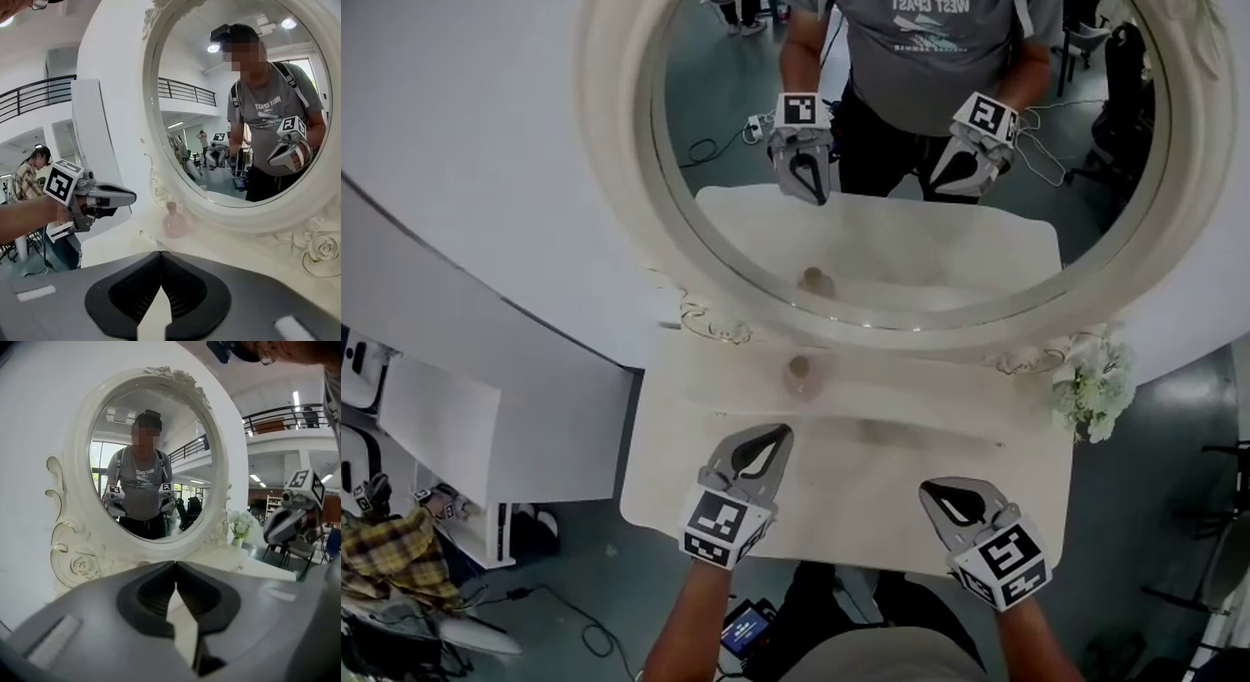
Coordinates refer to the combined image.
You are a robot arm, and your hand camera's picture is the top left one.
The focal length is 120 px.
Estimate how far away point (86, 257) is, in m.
0.443
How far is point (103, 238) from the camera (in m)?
0.555
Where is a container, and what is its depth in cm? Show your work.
Position in the image: (176, 221)
Opposite edges: (163, 223), (183, 216)
Apparent size = sqrt((183 - 163)^2 + (223 - 216)^2) = 21 px
Physical size ≈ 6.9 cm
Distance = focal length * physical size / apparent size = 120 * 6.9 / 21 = 39.4 cm
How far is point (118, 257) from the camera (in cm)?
42.9
